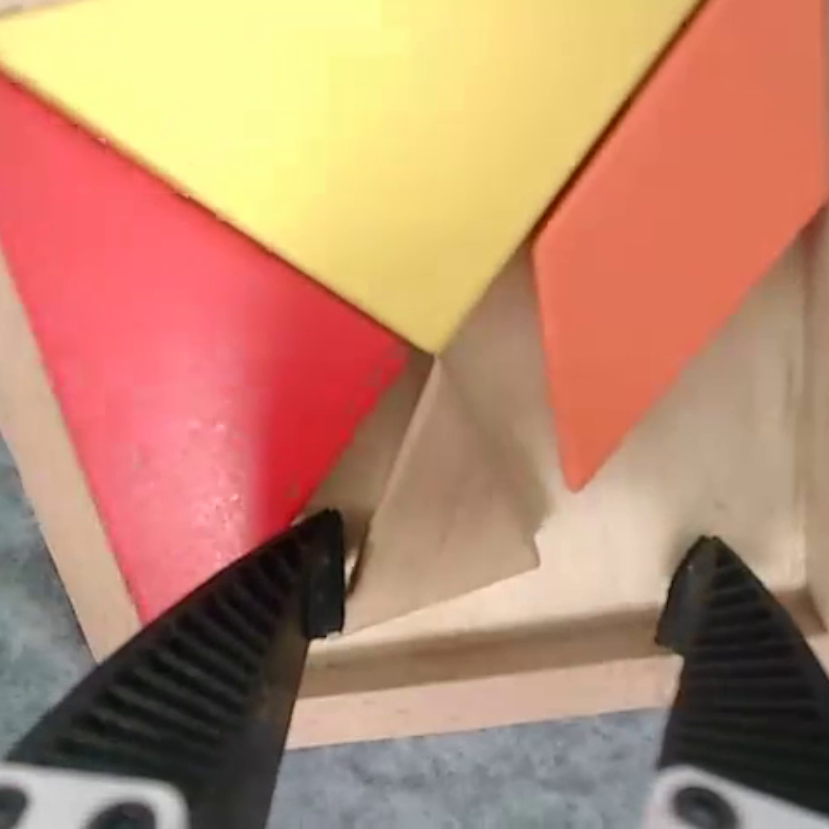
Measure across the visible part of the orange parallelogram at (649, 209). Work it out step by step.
Physical size ≈ 2.6 cm
Edges: (587, 164), (752, 284)
Apparent size = √((752 - 587)² + (284 - 164)²) = 204 px
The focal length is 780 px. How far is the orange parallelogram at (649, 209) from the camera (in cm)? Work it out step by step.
Distance = focal length × physical size / apparent size = 780 × 2.6 / 204 = 9.9 cm
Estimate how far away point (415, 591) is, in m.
0.119
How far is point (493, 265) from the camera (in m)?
0.098
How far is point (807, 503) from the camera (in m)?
0.112
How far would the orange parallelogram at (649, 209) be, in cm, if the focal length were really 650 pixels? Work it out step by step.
Distance = focal length × physical size / apparent size = 650 × 2.6 / 204 = 8.3 cm
